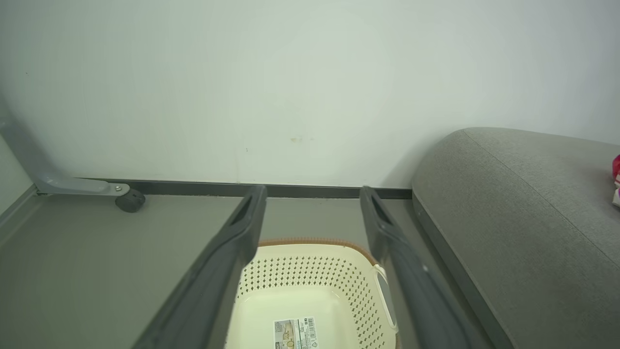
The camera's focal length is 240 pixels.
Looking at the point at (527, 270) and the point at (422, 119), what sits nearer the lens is the point at (527, 270).
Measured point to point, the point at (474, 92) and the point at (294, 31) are forty-nine centimetres apart.
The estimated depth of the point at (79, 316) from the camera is forty-two centimetres.
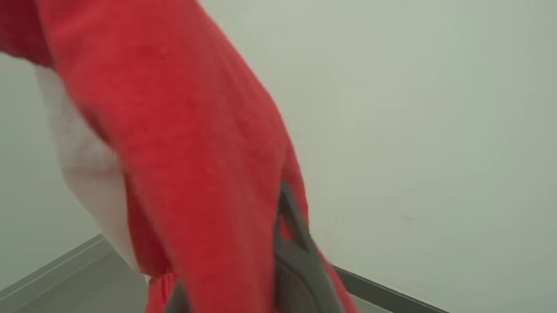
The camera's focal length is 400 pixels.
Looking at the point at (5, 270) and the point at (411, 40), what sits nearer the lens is the point at (411, 40).
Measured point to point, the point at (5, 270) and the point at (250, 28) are sixty-six centimetres apart.
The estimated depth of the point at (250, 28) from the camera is seventy-four centimetres.
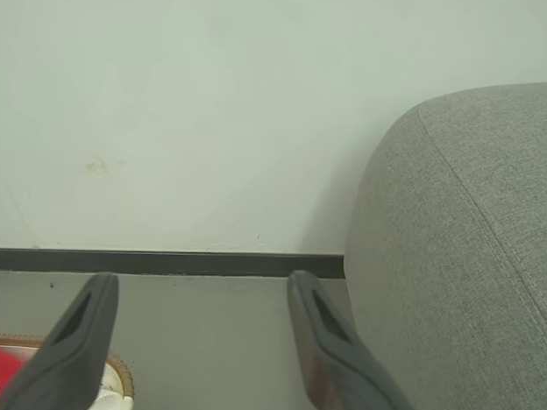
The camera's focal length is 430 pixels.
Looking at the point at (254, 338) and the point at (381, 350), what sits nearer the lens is the point at (381, 350).
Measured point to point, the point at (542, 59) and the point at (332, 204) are twenty-eight centimetres apart.
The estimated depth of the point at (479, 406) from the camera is twenty-three centimetres.
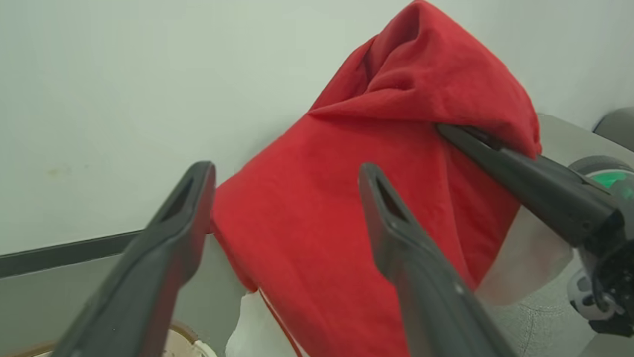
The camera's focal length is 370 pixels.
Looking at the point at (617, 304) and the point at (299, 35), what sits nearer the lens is the point at (617, 304).
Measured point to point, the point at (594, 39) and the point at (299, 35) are one hundred thirty-nine centimetres apart.
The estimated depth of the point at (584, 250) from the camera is eighteen centimetres.
